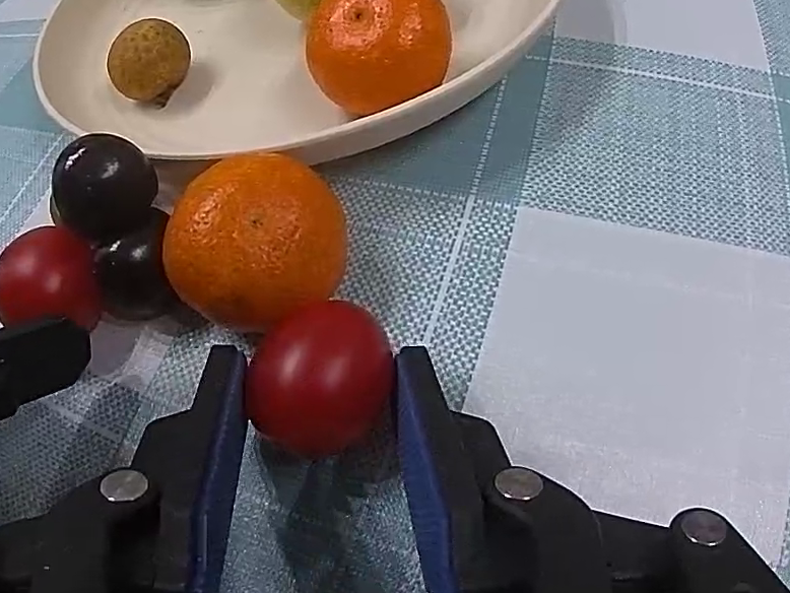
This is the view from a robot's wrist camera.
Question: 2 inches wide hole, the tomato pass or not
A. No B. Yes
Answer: B

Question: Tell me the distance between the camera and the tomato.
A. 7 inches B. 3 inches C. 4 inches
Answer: C

